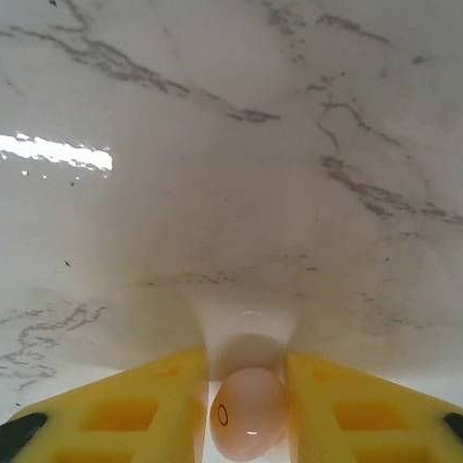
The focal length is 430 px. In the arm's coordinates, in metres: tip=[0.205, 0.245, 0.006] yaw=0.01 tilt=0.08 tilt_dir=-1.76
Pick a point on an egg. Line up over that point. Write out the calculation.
Egg: at (247, 415)
Where the gripper would land: (246, 369)
Gap right in the picture ~ 0.001 m
Gap up in the picture ~ 0.000 m
Picture right, in the arm's axes = (cos(yaw), sin(yaw)) = (cos(0.01), sin(0.01)) = (1.000, 0.010)
Picture up, in the arm's axes = (-sin(yaw), cos(yaw)) = (-0.010, 1.000)
Move = gap right * picture right + gap up * picture up = 0.001 * (1.000, 0.010) + 0.000 * (-0.010, 1.000) = (0.001, 0.000) m
Goal = tip + move = (0.205, 0.245) + (0.001, 0.000) = (0.206, 0.245) m
Distance to move = sqrt(0.001**2 + 0.000**2) = 0.001 m
Lined up before moving (within 0.02 m)? 0.001 < 0.02, so yes
